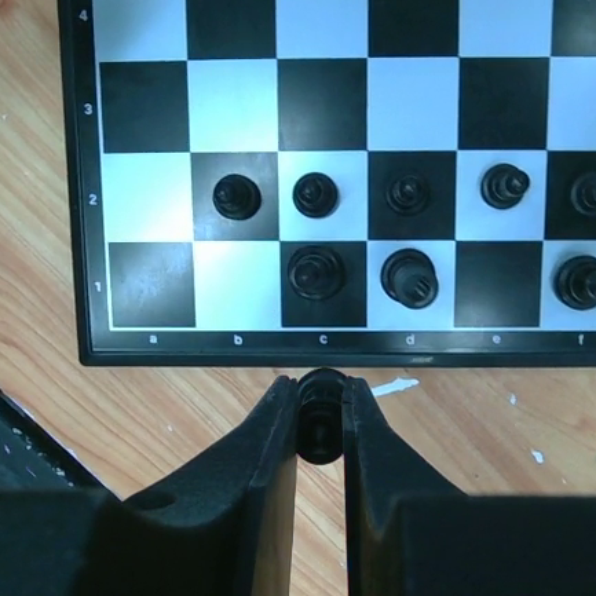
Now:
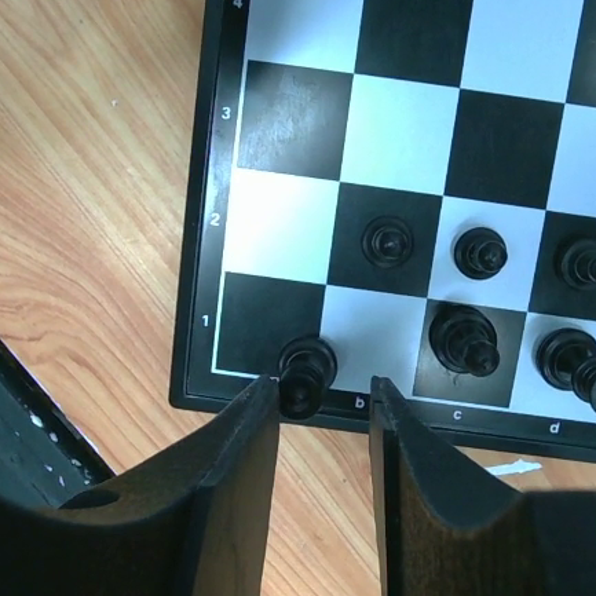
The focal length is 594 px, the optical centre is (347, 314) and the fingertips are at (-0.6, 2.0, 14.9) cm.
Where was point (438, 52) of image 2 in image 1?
[254, 31]
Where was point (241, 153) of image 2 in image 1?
[106, 141]
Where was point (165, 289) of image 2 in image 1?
[68, 268]
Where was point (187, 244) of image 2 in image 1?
[74, 223]
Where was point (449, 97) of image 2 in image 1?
[269, 67]
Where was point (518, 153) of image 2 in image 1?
[334, 106]
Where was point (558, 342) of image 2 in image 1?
[393, 261]
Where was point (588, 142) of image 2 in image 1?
[394, 87]
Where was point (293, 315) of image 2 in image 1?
[171, 272]
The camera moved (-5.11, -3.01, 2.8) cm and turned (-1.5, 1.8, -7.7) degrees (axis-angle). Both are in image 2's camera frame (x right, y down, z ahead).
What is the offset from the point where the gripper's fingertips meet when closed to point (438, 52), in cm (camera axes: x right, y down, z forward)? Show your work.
In image 1: (254, 31)
Lens distortion: small
Corrected for the turn = (254, 31) rotated by (1.5, -1.8, 7.7) degrees = (274, -1)
Shift in x = 274 - 438 = -164 px
Pixels from centre = 274 - 347 = -73 px
Depth = (focal length * move right - pixels from centre * move ahead) / shift = (594 * (-5.11) - (-73) * 2.8) / (-164) = (-3035.34 - (-204.4)) / (-164) = -2830.94 / (-164) = 17.3 cm
Right of the camera = (x - centre x) * depth / focal length = (438 - 347) * 17.3 / 594 = 2.7 cm
Down from the camera = (y - centre y) * depth / focal length = (52 - 314) * 17.3 / 594 = -7.6 cm
From the fingertips = (right, down, depth) - fingertips = (2.7, -7.6, 17.3) - (-0.6, 2.0, 14.9) = (3.3, -9.6, 2.4) cm
Between the fingers? no
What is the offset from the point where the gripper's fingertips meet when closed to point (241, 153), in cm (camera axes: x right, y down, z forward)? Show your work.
In image 1: (106, 141)
Lens distortion: small
Corrected for the turn = (106, 141) rotated by (1.5, -1.8, 7.7) degrees = (109, 89)
Shift in x = 109 - 241 = -132 px
Pixels from centre = 109 - 347 = -238 px
Depth = (focal length * move right - pixels from centre * move ahead) / shift = (594 * (-5.11) - (-238) * 2.8) / (-132) = (-3035.34 - (-666.4)) / (-132) = -2368.94 / (-132) = 17.9 cm
Right of the camera = (x - centre x) * depth / focal length = (241 - 347) * 17.9 / 594 = -3.2 cm
Down from the camera = (y - centre y) * depth / focal length = (153 - 314) * 17.9 / 594 = -4.9 cm
From the fingertips = (right, down, depth) - fingertips = (-3.2, -4.9, 17.9) - (-0.6, 2.0, 14.9) = (-2.6, -6.9, 3.0) cm
Between the fingers? no
